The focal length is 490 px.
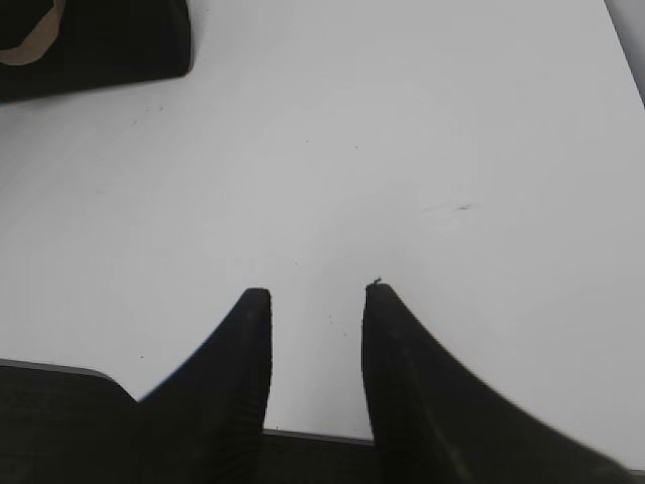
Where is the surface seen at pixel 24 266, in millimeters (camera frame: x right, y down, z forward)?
(-217, 31, 361)

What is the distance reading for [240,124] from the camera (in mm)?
439

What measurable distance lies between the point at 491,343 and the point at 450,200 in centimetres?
11.9

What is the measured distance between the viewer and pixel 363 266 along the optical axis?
36.7 centimetres

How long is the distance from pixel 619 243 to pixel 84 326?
1.296 feet

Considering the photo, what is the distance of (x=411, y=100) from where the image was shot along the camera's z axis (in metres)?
0.459

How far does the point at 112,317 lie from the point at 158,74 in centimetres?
23.5

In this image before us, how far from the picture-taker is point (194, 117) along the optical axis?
44.2cm

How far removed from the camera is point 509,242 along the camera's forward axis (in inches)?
14.97

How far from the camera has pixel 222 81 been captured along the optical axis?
46.7 cm

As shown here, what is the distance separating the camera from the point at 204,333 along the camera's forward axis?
0.337 metres

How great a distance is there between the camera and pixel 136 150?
42.1 centimetres

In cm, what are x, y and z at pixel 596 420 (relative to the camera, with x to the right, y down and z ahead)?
(17.0, 12.4, 31.3)

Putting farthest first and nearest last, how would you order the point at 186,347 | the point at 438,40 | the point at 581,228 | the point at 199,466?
the point at 438,40 > the point at 581,228 > the point at 186,347 > the point at 199,466

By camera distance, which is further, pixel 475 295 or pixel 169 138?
pixel 169 138

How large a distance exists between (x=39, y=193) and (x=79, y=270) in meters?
0.083

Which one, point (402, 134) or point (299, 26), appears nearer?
point (402, 134)

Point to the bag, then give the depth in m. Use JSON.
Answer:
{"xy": [90, 41], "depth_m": 0.425}
